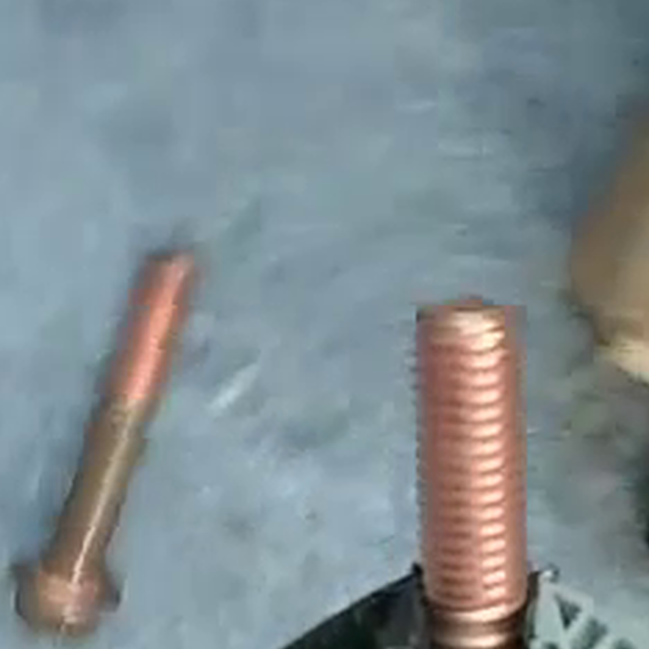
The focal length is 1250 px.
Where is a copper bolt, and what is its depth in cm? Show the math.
Position in the image: (67, 583)
Opposite edges: (56, 634), (139, 275)
Size in the image = √((139 - 56)² + (634 - 275)²) = 368 px
Real size ≈ 6.9 cm
Depth = focal length · real size / size in the image = 1250 · 6.9 / 368 = 23.4 cm
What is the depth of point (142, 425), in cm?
23.0
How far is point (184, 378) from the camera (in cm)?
23.3
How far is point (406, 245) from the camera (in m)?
0.231
